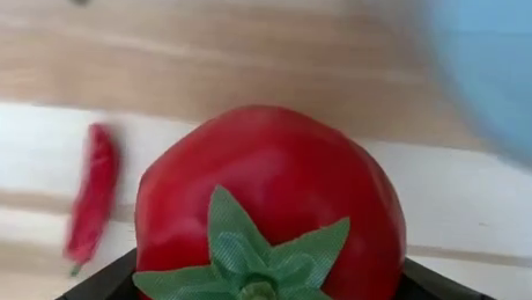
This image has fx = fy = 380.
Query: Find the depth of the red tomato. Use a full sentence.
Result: Seen from the camera, the red tomato lies at a depth of 0.073m.
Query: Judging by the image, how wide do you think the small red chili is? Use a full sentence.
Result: The span of the small red chili from edge to edge is 0.012m.
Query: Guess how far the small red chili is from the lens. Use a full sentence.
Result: The small red chili appears at a camera distance of 0.135m.
